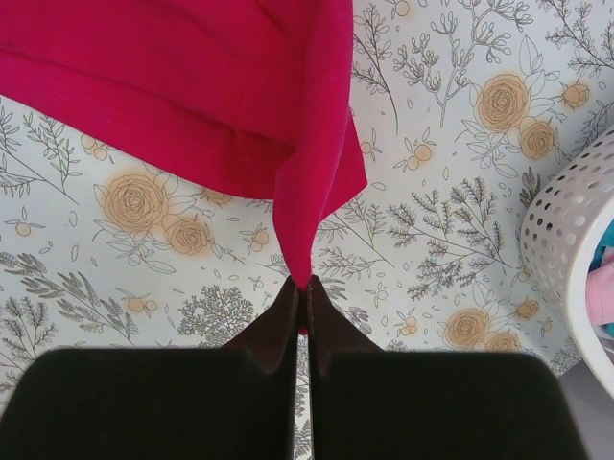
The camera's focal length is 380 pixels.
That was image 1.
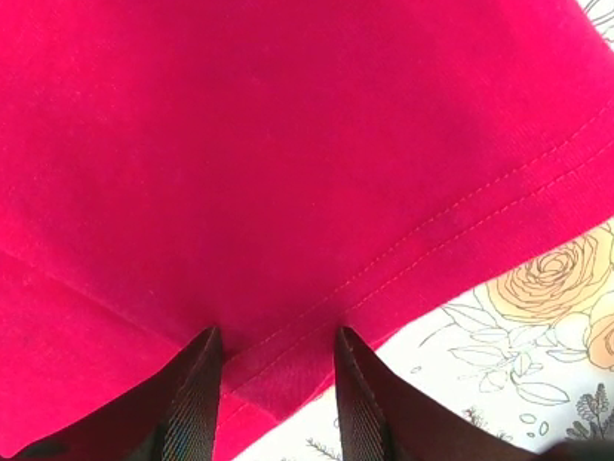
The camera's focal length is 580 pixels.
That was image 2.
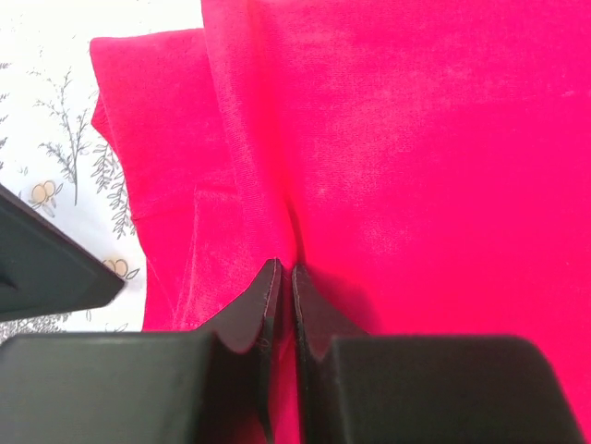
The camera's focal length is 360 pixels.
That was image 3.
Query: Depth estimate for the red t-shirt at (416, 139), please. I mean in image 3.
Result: about 0.148 m
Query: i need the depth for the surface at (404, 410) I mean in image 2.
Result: about 0.090 m
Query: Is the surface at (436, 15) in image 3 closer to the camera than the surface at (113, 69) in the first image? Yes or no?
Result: yes
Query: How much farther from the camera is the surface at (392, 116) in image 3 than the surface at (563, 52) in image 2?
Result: 0.028 m
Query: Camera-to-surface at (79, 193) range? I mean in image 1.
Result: about 0.250 m
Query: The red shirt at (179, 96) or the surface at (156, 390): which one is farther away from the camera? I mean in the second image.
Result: the red shirt at (179, 96)
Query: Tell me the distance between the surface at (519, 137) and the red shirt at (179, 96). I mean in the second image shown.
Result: about 0.074 m
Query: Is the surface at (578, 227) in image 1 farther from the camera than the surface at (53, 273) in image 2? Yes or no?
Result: yes
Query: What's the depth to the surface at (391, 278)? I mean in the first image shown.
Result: about 0.297 m
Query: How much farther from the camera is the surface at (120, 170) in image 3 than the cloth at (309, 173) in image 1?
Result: 0.029 m
